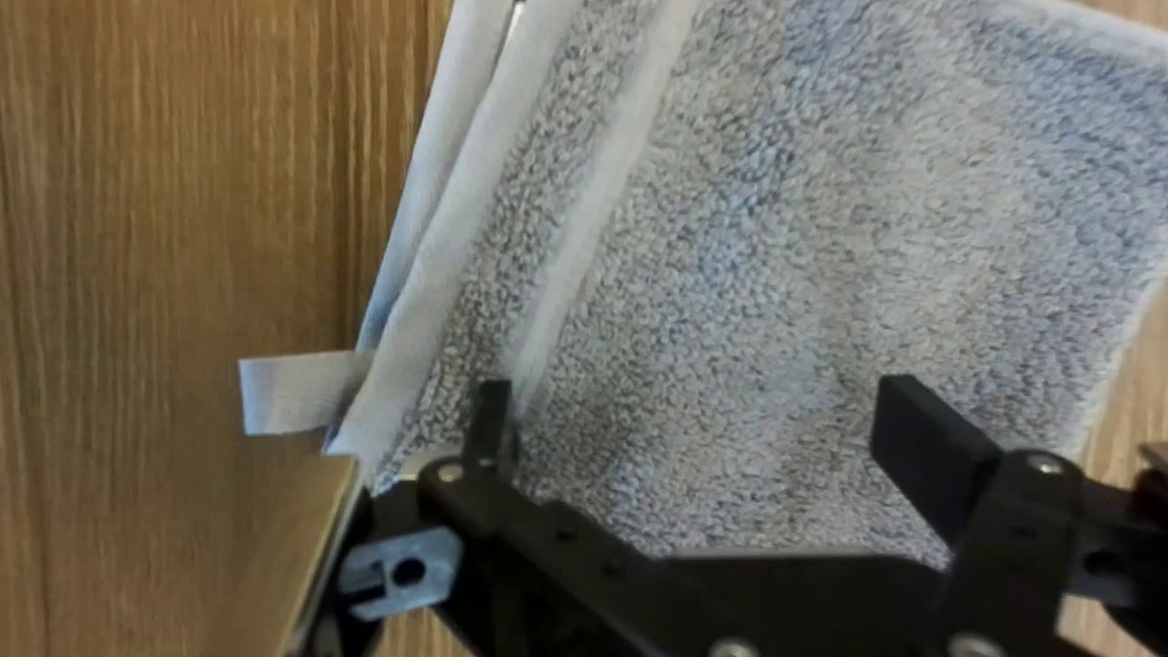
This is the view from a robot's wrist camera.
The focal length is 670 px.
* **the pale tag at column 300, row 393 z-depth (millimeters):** 163
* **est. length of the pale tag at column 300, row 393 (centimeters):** 2.8
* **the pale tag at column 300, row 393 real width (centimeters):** 1.9
